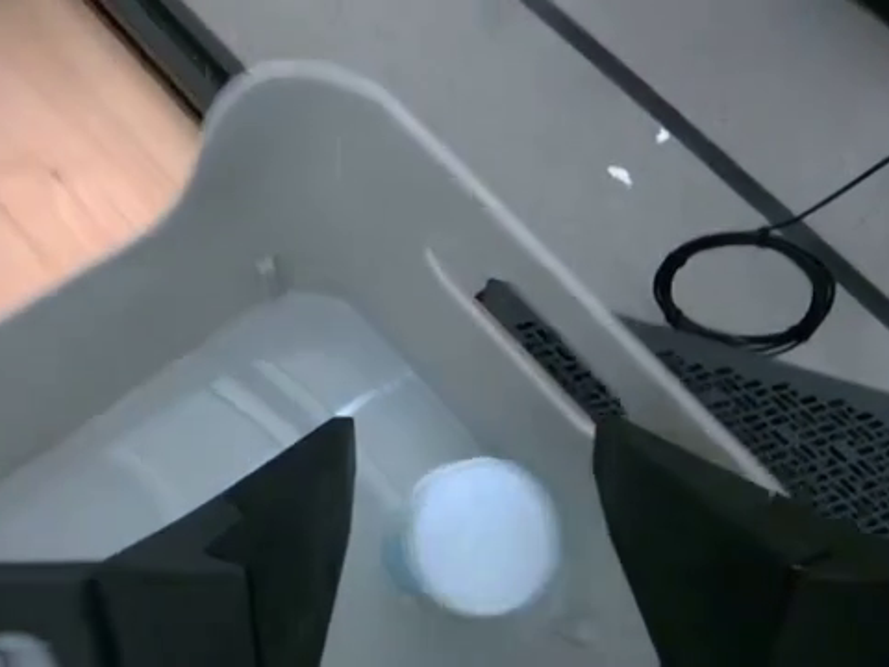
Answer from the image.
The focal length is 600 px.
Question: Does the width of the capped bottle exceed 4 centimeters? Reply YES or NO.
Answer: NO.

